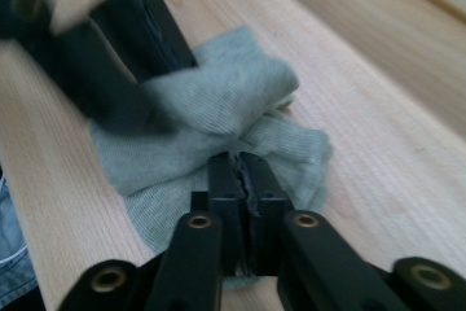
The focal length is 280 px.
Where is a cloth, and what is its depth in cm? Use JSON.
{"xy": [219, 99], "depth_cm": 8.1}
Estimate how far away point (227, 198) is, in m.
0.07
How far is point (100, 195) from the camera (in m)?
0.13
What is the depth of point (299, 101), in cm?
12.7
